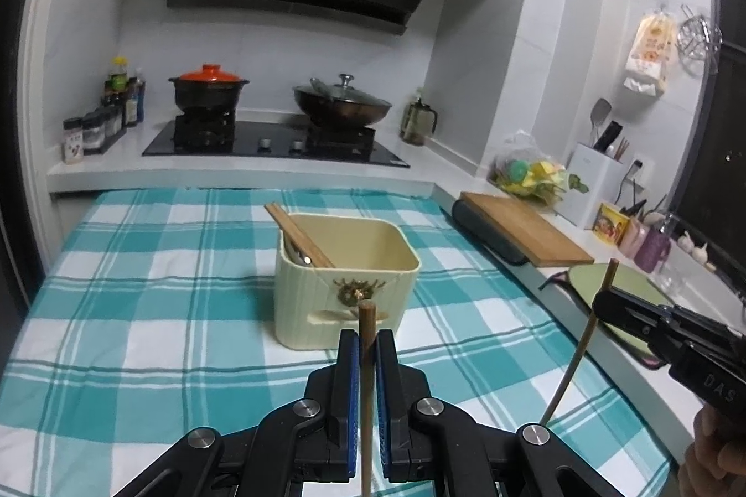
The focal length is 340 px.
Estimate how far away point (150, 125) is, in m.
0.94
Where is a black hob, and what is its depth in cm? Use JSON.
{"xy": [244, 137], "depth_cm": 93.1}
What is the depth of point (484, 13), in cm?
93.0
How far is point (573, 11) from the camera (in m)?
0.77
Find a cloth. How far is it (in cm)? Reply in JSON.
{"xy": [145, 340], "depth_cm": 34.6}
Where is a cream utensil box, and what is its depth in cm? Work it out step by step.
Location: (327, 292)
Endpoints: (275, 279), (412, 289)
Size in the image = sqrt((412 - 275)**2 + (289 - 279)**2) = 137 px
True size ~ 15.4 cm
Depth = focal length * true size / size in the image = 340 * 15.4 / 137 = 38.2 cm
